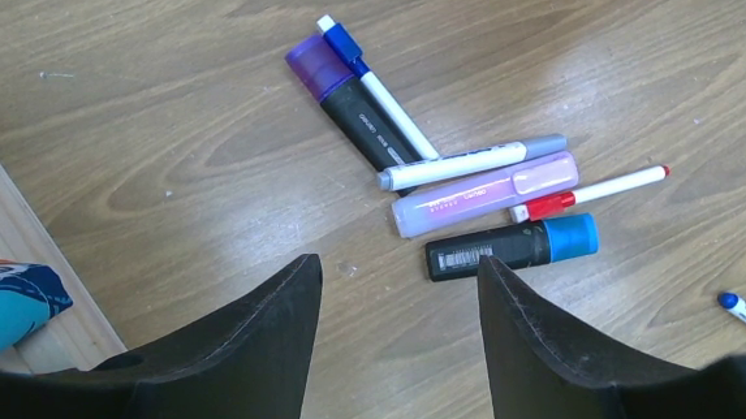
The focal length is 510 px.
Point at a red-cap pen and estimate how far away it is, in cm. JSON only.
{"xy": [548, 206], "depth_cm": 31.3}
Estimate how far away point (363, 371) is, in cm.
30.1
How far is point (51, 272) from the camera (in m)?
0.22
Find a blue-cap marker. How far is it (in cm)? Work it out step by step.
Pixel: (336, 37)
Edges: (322, 17), (433, 158)
Apparent size = √((433 − 322)² + (158 − 17)²) = 179 px
True size ≈ 10.5 cm
Distance from the camera = focal length × true size / apparent size = 510 × 10.5 / 179 = 29.9 cm
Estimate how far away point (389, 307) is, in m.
0.31
